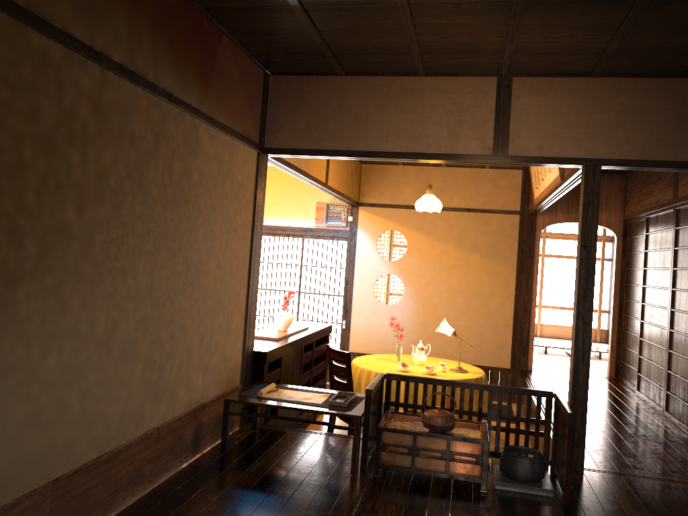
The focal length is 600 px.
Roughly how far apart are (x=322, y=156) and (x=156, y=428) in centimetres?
218

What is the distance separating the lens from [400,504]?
3.13 metres

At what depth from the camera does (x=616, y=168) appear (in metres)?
3.98

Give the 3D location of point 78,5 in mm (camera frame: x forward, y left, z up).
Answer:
(2331, 1040, 920)

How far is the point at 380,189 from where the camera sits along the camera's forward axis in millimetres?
8174

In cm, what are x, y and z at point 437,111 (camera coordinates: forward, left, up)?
(417, -65, 91)

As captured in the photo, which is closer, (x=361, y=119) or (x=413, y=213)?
(x=361, y=119)

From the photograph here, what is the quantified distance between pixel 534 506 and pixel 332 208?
5.51 meters

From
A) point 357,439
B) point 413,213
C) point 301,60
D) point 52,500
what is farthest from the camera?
point 413,213

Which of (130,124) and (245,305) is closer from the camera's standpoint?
(130,124)

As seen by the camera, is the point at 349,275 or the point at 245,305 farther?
the point at 349,275

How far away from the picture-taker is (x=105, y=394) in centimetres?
267

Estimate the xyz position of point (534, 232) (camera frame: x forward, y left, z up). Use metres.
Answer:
(7.72, -2.47, 0.10)

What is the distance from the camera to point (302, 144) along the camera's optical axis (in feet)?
14.3

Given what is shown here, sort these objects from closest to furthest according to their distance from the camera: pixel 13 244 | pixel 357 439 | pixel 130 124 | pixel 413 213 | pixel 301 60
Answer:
pixel 13 244
pixel 130 124
pixel 357 439
pixel 301 60
pixel 413 213

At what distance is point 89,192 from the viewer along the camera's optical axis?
8.10ft

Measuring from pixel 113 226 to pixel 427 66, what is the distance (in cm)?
238

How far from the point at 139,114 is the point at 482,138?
2.32 meters

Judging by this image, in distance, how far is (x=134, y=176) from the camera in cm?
279

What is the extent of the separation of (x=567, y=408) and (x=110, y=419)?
2475mm

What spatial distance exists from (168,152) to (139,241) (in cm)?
51

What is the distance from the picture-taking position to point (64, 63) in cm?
228

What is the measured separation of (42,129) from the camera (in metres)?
2.18
